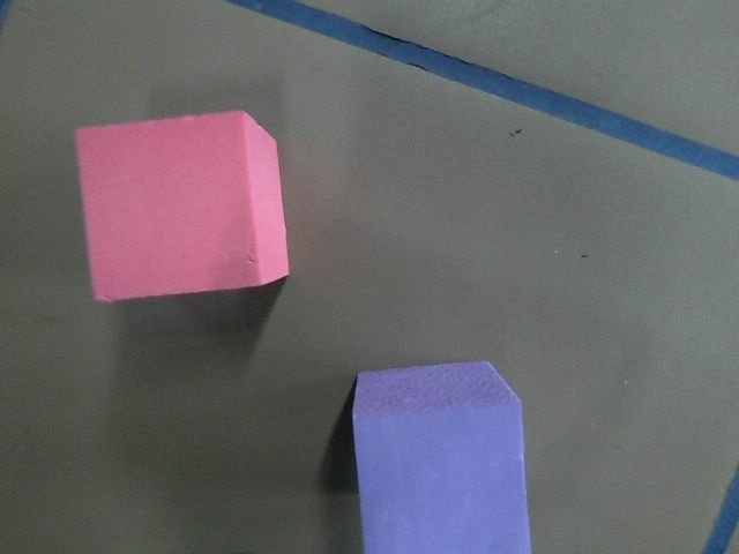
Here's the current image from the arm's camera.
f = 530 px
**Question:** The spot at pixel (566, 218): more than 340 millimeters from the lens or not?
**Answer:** no

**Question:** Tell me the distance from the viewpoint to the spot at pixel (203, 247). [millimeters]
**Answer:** 181 millimeters, roughly.

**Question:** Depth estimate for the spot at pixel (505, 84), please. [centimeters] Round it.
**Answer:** Approximately 24 centimeters.

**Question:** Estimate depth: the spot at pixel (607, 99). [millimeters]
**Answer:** Roughly 240 millimeters.

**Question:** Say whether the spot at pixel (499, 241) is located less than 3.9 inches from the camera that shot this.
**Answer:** no

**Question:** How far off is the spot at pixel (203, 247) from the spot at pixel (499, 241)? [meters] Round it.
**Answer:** ~0.13 meters

